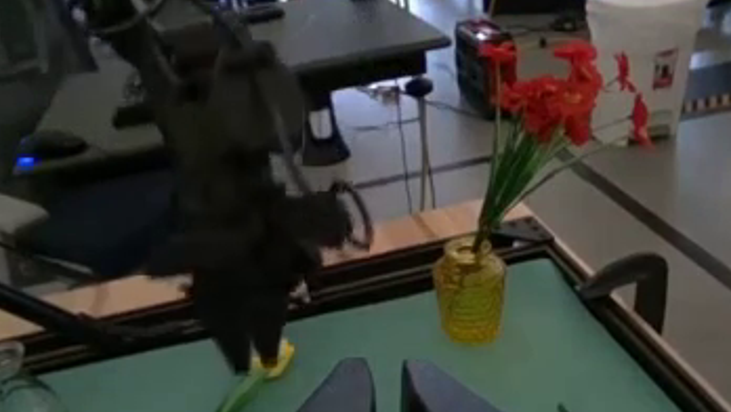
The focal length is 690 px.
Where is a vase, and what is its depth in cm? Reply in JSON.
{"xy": [471, 270], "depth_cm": 66.9}
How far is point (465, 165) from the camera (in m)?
3.102
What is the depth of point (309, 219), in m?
0.505
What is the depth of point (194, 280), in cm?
48.7
